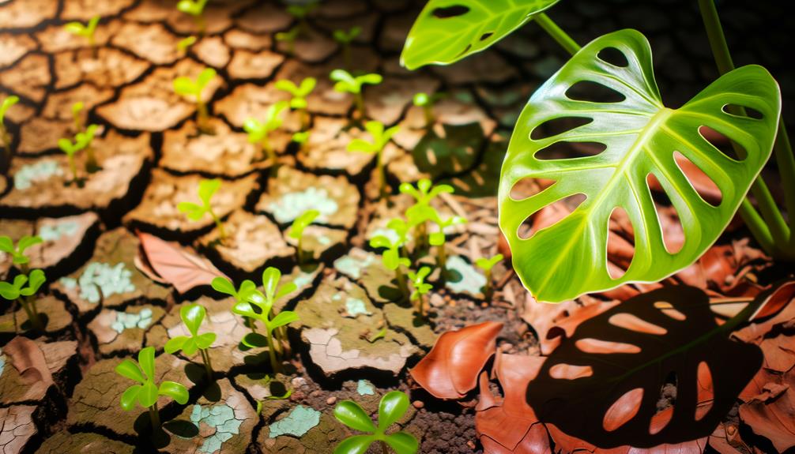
> Tell which is farther away: the surface at <260, 305> or the surface at <680, 89>.
the surface at <680, 89>
> Checking: how far is the reddish brown leaf at pixel <457, 360> from the green monstera leaf at pixel <630, 168> (centimeters)? Roughly is fine.
20 centimeters
> Range to the reddish brown leaf at pixel <457, 360> (centimeters)? Roughly is fine.
59 centimeters
> How far does the green monstera leaf at pixel <630, 168> lie from the point of view of this shot (centimeters)? Roughly is fine.
52 centimeters
> Please tell me whether the surface at <362, 325> or the surface at <118, 148> is farther from the camera.
the surface at <118, 148>
> Work out how far the surface at <362, 325> is from the surface at <260, 305>. Use centimeters. Roughly is fine.
9 centimeters
